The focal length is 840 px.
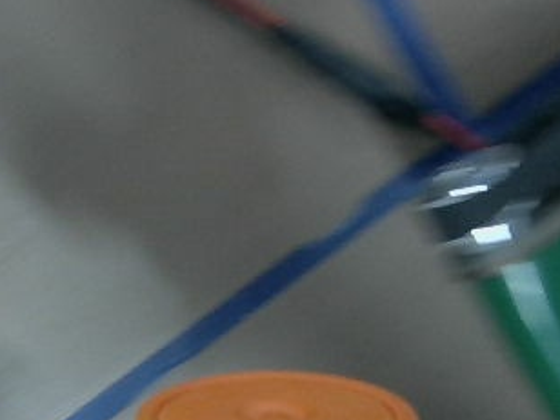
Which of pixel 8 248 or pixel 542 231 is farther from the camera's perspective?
pixel 8 248

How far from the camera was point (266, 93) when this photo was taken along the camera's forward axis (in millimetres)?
287

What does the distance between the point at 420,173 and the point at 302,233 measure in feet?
0.150

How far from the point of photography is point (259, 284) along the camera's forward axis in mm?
296

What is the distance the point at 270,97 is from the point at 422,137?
0.055 meters

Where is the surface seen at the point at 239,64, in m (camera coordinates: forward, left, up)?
(0.284, 0.014, 0.048)

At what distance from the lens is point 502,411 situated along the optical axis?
318 mm

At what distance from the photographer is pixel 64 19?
10.71 inches

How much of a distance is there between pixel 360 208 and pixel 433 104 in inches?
1.66

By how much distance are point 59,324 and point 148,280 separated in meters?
0.035

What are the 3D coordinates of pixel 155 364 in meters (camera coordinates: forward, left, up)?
(0.294, 0.044, -0.055)

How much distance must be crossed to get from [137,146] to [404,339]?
118mm

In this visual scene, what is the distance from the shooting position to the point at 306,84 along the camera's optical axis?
28.9cm

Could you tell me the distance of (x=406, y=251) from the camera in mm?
303

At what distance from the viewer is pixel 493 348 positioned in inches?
12.35

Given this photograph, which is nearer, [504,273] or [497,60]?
[504,273]

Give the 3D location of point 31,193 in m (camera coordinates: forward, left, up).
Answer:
(0.278, 0.083, 0.006)

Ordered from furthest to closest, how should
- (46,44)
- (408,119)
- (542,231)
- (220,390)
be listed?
(408,119) → (46,44) → (542,231) → (220,390)

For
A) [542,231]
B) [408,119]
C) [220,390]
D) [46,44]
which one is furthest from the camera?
[408,119]

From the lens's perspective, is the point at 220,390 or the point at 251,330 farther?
the point at 251,330

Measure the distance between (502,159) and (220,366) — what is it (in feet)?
0.404

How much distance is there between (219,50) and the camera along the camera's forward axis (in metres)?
0.282

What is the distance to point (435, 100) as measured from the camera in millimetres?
297
